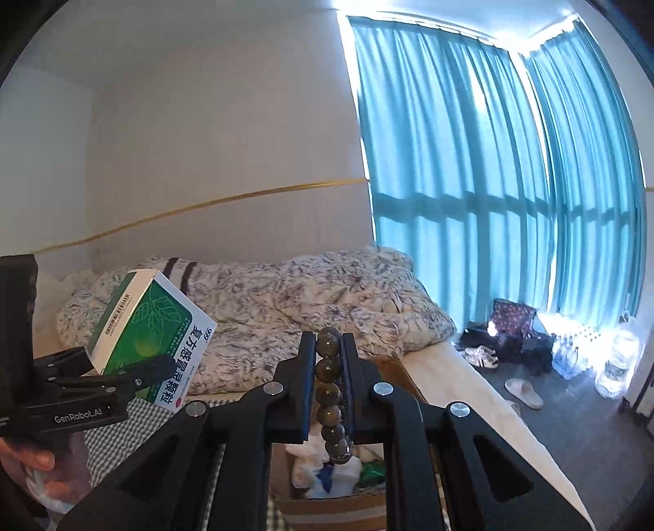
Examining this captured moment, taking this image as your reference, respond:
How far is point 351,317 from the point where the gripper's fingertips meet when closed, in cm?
58.0

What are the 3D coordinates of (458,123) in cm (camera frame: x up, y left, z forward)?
(96.2, -83.6, 123.7)

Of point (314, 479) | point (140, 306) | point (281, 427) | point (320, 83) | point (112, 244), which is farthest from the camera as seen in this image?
point (112, 244)

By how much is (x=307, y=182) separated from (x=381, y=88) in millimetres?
755

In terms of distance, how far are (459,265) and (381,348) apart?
1148 millimetres

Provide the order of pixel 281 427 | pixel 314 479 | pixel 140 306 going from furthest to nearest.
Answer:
pixel 314 479 → pixel 140 306 → pixel 281 427

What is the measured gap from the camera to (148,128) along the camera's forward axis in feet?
3.657

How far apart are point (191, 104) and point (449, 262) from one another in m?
1.862

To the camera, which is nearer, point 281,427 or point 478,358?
point 281,427

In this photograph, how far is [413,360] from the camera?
24.02 inches

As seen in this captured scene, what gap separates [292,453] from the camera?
0.313 m

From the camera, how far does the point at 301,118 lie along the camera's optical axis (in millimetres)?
1168

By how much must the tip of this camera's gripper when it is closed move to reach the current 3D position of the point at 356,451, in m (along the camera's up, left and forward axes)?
(-0.245, -0.047, 0.198)

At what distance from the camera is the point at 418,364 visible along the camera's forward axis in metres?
0.594

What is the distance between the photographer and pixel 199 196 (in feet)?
4.061

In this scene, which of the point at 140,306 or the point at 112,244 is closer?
the point at 140,306

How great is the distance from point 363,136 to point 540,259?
1618 mm

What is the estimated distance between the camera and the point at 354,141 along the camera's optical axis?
1212 mm

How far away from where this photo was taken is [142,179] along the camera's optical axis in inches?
46.73

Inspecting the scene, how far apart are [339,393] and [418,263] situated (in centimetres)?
145.0

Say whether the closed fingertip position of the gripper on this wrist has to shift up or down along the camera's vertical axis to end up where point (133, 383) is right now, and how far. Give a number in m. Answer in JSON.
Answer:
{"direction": "down", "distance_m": 0.027}

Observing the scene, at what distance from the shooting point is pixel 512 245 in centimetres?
146.3

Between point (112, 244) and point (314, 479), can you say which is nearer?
point (314, 479)

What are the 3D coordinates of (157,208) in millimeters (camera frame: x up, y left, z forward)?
(395, 1018, 1235)

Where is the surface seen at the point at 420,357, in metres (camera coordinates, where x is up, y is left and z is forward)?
(-0.222, -0.252, 0.622)

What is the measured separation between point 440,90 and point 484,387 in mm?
1638

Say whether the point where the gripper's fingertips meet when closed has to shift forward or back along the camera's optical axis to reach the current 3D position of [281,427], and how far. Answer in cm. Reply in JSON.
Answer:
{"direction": "back", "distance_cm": 6.7}
